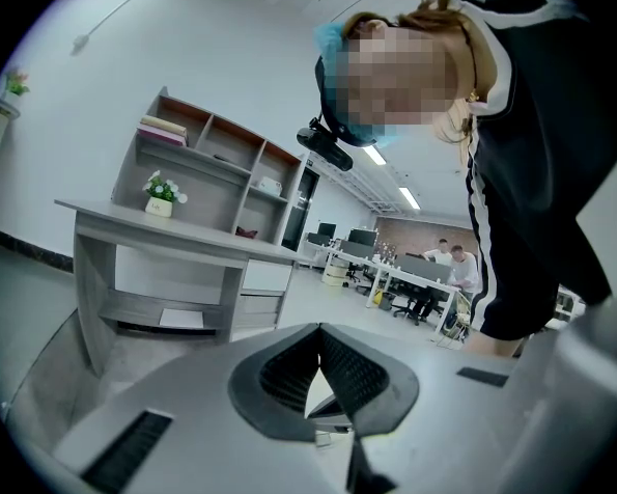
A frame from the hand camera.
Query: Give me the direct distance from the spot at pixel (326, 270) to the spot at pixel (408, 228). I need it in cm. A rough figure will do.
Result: 333 centimeters
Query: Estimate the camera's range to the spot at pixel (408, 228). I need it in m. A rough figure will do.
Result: 4.67 meters
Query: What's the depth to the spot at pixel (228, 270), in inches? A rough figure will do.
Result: 31 inches
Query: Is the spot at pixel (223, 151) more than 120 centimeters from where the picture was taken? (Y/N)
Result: N
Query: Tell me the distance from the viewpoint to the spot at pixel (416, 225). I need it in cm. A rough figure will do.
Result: 447 centimeters
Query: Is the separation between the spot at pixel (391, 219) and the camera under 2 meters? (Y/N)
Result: N
